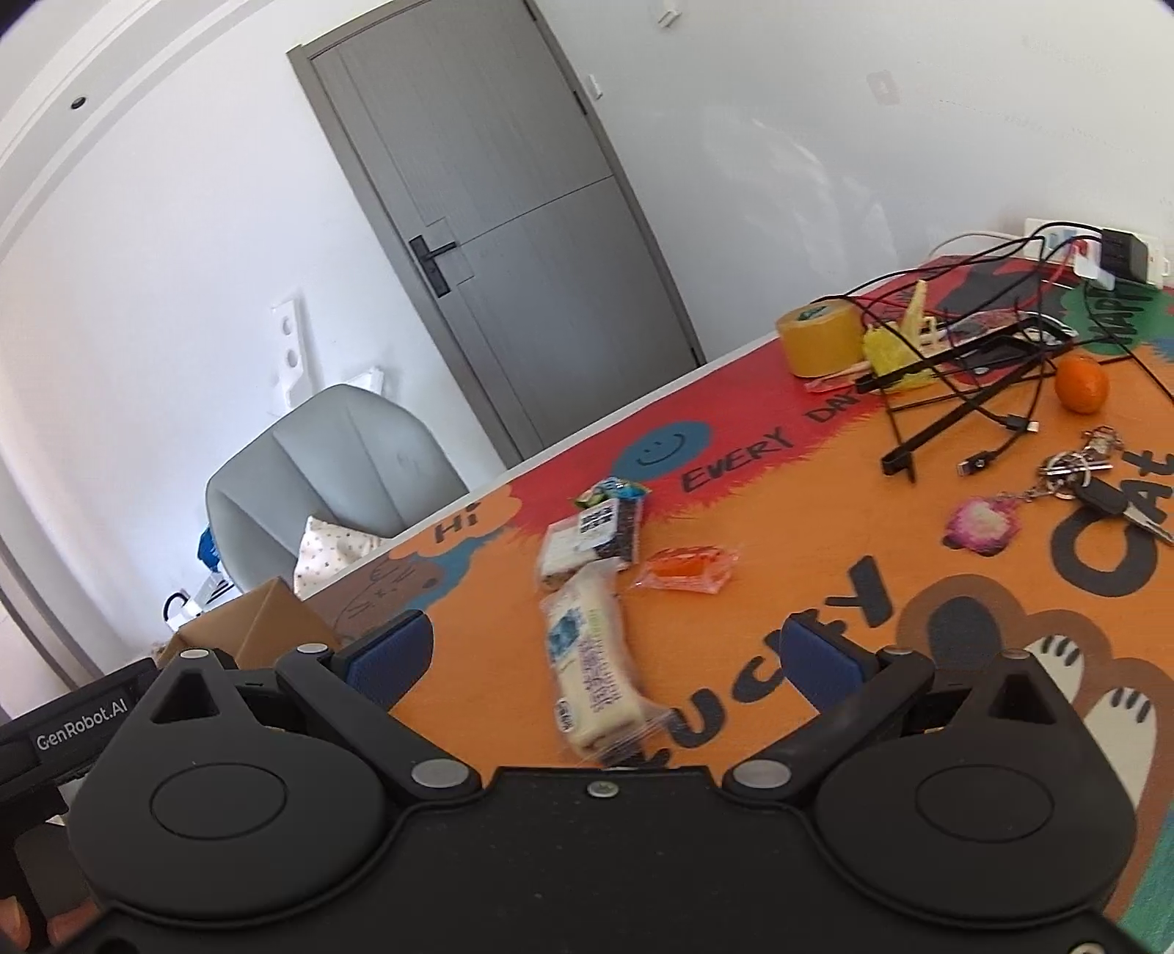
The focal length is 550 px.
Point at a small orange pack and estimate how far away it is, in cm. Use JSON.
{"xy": [685, 569], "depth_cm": 30.6}
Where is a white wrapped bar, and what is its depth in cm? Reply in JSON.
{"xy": [591, 665], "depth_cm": 25.9}
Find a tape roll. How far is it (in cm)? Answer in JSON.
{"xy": [821, 338], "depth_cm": 44.5}
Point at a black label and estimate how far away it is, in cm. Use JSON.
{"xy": [591, 539], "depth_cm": 35.5}
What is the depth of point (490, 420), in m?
1.979
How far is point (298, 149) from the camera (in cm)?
142.4
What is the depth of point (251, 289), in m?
1.570
